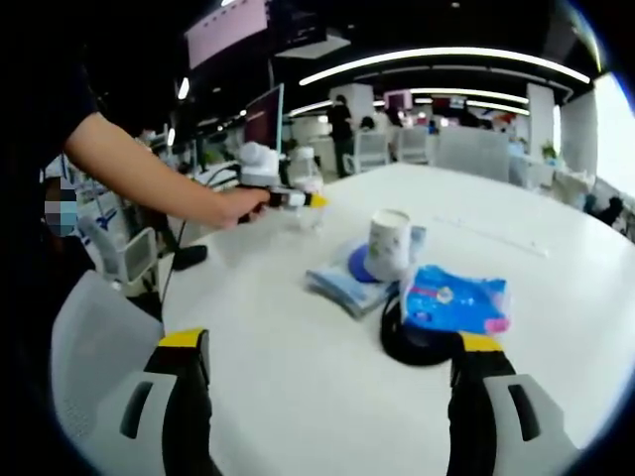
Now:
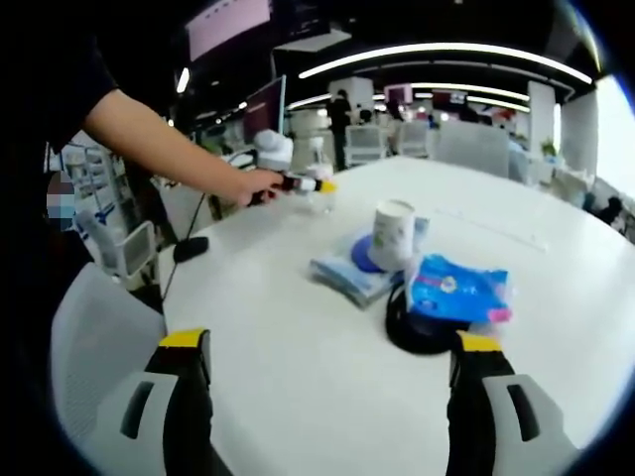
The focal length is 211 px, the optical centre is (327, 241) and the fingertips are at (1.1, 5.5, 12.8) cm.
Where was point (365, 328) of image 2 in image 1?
[361, 339]
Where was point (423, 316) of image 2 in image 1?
[418, 328]
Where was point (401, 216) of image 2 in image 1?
[396, 227]
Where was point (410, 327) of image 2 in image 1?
[405, 339]
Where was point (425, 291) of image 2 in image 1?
[419, 302]
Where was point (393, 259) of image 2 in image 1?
[389, 269]
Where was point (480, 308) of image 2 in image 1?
[477, 319]
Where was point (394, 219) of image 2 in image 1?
[389, 230]
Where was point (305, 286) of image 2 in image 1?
[301, 296]
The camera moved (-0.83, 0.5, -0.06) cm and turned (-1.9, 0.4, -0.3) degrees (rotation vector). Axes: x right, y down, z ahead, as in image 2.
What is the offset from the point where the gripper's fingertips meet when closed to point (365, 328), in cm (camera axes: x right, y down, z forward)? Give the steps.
Match in image 1: (361, 339)
Lens distortion: small
Corrected for the turn = (361, 339) rotated by (1.9, -0.4, 0.3) degrees = (359, 331)
Shift in x = 359 - 365 = -6 px, too small to triangulate
Depth ~ 22.2 cm
Right of the camera ~ 4.4 cm
Down from the camera ~ 10.0 cm
Offset = (right, down, depth) - fingertips = (4.4, 10.0, 22.2) - (1.1, 5.5, 12.8) = (3.3, 4.5, 9.4) cm
If I closed now, would that point be between the fingertips? no
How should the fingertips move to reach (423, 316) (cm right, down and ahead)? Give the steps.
Match in image 1: (418, 328)
Lens distortion: too large to triangulate
Depth ~ 18.1 cm
Right of the camera ~ 9.4 cm
Down from the camera ~ 7.4 cm
Offset = (right, down, depth) - fingertips = (9.4, 7.4, 18.1) - (1.1, 5.5, 12.8) = (8.3, 1.9, 5.3) cm
If I closed now, would that point be between the fingertips? no
